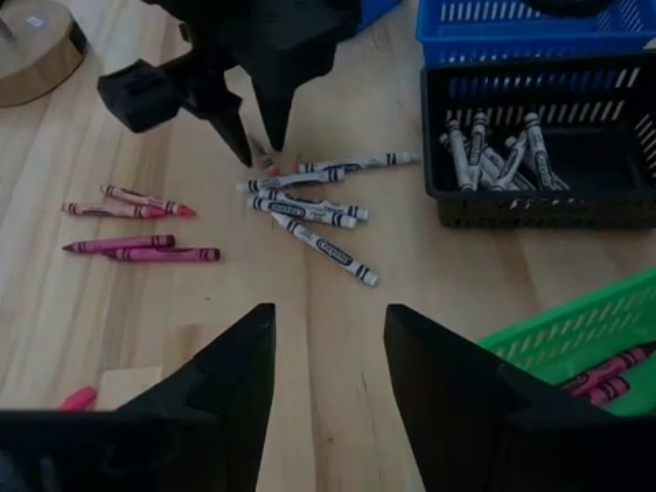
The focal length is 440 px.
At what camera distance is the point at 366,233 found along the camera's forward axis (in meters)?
0.304

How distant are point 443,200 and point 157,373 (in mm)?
200

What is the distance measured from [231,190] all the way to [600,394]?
0.264 m

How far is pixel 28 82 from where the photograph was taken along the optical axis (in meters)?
0.418

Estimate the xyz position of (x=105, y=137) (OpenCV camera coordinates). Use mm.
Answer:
(-203, -99, 389)

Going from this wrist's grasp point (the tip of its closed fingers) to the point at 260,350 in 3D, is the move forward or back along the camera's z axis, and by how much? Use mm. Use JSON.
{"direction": "back", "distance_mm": 31}

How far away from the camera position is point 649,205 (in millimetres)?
251

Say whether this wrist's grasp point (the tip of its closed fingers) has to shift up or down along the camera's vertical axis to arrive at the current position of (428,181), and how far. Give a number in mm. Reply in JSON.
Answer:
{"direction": "up", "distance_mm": 57}

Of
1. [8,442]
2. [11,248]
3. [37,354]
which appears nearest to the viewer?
[8,442]

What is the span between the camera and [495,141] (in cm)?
32.5

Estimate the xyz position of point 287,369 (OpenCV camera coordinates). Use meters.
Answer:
(-0.024, 0.073, 0.259)

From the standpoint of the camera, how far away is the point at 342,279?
28.7 cm

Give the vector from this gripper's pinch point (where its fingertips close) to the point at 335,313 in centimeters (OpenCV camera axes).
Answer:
(0.2, 2.2, 16.6)

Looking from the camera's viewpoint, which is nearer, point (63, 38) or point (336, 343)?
point (336, 343)

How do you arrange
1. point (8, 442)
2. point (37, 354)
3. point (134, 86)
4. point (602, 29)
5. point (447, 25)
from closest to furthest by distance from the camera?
point (8, 442) → point (134, 86) → point (37, 354) → point (602, 29) → point (447, 25)

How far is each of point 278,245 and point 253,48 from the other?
0.127m

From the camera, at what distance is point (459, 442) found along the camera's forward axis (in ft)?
0.236

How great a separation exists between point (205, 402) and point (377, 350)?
21.0 centimetres

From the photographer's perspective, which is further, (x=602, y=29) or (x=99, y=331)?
(x=602, y=29)

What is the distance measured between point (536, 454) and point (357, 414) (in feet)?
0.657

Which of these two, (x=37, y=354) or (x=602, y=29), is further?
(x=602, y=29)

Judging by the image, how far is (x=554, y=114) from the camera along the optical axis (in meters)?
0.319

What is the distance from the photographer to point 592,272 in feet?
0.893

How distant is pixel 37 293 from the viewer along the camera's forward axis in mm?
307

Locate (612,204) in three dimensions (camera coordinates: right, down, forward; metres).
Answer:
(0.154, -0.023, 0.252)

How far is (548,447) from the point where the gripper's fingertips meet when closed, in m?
0.062

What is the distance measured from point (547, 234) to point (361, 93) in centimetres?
18.6
